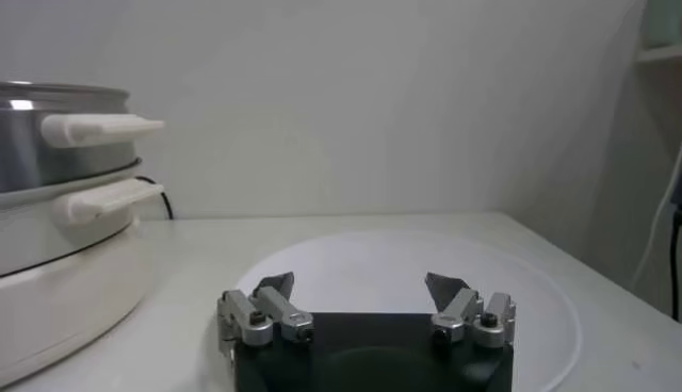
**Question:** What's the distance to the point at column 20, row 224 from the camera position?
**Answer:** 25.2 cm

**Question:** which one closer to camera, the point at column 181, row 311 or the point at column 540, row 195?
**Answer:** the point at column 181, row 311

**Question:** I'd like the distance from the camera to the point at column 68, row 88.
**Answer:** 27.0 cm

**Question:** What's the camera's distance to the point at column 102, row 95?
**Answer:** 30.7 cm

**Question:** which is deeper the point at column 347, row 182 or the point at column 320, row 361
**Answer:** the point at column 347, row 182

**Question:** Roughly how far is the point at column 181, row 311 from the point at column 20, row 224 in the actual scene?
**Answer:** 15.6 cm

**Question:** How far do you reckon the point at column 320, row 361 is from the point at column 540, row 195?
**Answer:** 69.4 cm

